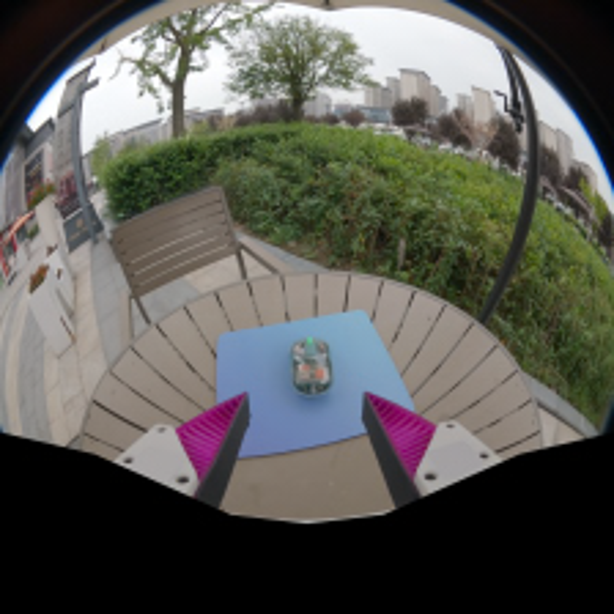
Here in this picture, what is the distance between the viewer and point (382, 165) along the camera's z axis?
173.2cm

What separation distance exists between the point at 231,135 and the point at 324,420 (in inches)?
147.19

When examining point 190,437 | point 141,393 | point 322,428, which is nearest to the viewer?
point 190,437

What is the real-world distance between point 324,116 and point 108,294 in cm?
572.9

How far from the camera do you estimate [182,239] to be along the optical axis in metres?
0.795

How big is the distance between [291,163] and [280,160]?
0.443 ft

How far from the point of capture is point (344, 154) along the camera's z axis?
2037mm

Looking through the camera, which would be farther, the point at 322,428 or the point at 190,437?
the point at 322,428

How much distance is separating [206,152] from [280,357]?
133.78 inches

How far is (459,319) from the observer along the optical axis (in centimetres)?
40.4

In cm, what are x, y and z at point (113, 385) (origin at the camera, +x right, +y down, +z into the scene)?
(-34.2, 14.0, 29.7)

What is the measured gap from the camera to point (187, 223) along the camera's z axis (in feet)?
2.561

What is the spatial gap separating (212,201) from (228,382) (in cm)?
75.2

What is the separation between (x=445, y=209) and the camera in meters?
1.185

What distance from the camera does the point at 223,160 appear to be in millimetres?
2396

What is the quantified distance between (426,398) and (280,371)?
215 mm

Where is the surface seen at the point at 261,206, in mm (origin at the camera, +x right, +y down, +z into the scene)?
(-440, -960, 2158)

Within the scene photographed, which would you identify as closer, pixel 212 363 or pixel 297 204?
pixel 212 363

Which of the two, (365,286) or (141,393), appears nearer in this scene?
(141,393)

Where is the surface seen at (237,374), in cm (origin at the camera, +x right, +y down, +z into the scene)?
(-10.2, 9.9, 33.0)

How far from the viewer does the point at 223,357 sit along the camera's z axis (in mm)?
351

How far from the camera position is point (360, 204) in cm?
164.3

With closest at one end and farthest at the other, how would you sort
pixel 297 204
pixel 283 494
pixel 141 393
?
pixel 283 494, pixel 141 393, pixel 297 204
